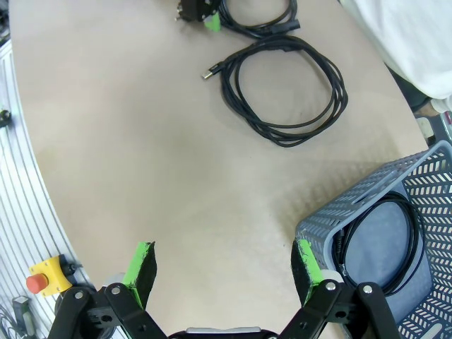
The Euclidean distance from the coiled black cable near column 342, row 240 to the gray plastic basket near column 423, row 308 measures 25 centimeters.
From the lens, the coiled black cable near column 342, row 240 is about 33 centimeters away.
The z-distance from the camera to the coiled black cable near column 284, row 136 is 34 centimeters.
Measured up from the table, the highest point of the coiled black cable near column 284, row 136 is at 3 centimeters.
